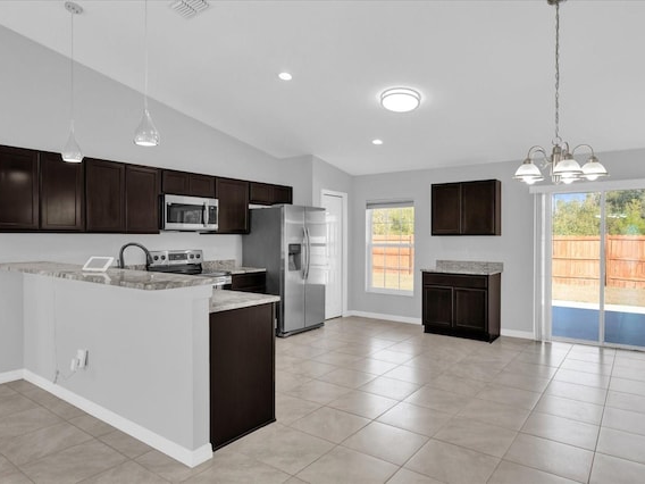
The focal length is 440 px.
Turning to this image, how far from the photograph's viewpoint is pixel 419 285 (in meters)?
6.64

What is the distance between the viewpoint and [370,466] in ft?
8.35

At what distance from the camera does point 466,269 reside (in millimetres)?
6078

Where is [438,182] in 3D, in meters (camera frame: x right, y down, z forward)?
(1.69, -0.87, 6.38)

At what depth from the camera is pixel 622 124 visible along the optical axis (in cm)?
442

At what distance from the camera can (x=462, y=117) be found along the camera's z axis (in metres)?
4.68

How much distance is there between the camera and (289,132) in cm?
566

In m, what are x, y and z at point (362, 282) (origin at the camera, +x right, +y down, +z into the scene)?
(0.66, 0.66, 7.22)

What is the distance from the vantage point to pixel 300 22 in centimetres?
339

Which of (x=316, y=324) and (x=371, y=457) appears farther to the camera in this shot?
(x=316, y=324)

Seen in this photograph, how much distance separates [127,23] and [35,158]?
1.44 m

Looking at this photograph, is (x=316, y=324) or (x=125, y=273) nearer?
(x=125, y=273)

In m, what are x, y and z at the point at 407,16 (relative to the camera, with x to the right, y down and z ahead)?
(0.61, -1.61, 3.14)

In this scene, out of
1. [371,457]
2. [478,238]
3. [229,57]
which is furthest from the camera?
[478,238]

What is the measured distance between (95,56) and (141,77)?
0.46m

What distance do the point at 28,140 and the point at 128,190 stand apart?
0.96 m

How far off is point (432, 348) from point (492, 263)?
1558mm

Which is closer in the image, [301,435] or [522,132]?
[301,435]

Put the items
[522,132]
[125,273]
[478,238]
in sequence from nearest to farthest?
[125,273]
[522,132]
[478,238]

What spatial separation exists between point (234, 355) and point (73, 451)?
44.5 inches

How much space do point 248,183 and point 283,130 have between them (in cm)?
88

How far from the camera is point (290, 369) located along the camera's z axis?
14.4 feet

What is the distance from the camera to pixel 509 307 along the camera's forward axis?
5.81 meters
